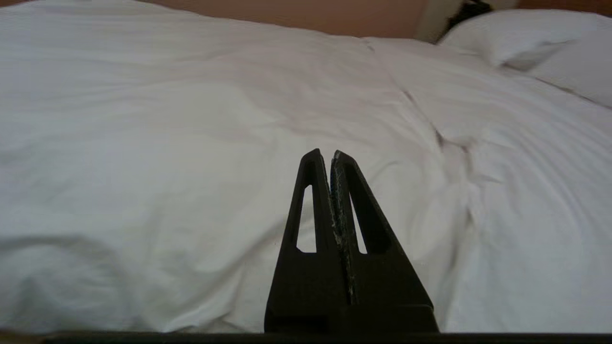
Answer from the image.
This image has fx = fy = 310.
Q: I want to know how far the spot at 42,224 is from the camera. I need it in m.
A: Looks like 0.355 meters.
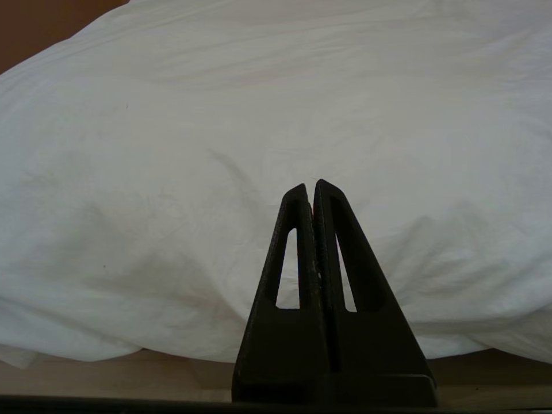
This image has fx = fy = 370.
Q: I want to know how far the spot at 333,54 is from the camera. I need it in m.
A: Looks like 0.481 meters.
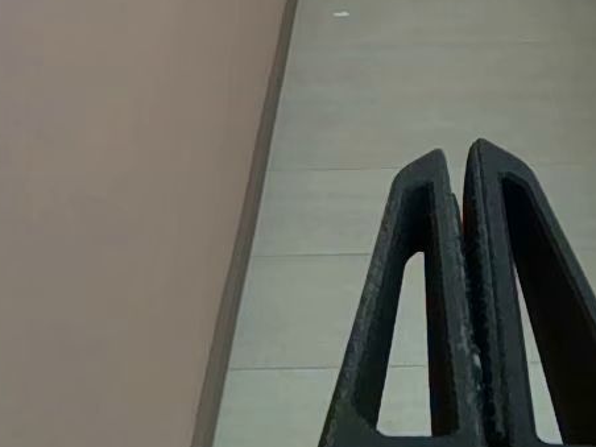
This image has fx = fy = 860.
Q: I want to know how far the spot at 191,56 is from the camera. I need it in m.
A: Looks like 0.965 meters.
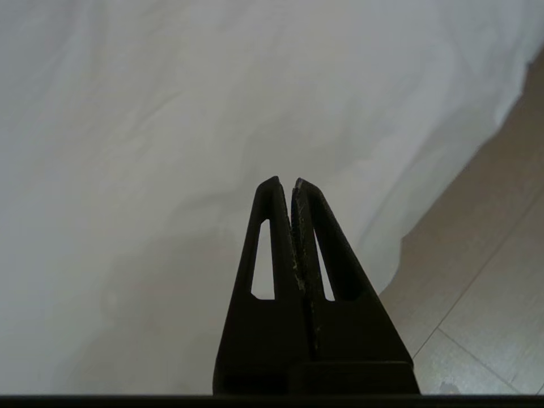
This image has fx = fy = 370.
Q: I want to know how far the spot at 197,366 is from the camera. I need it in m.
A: Looks like 0.284 meters.
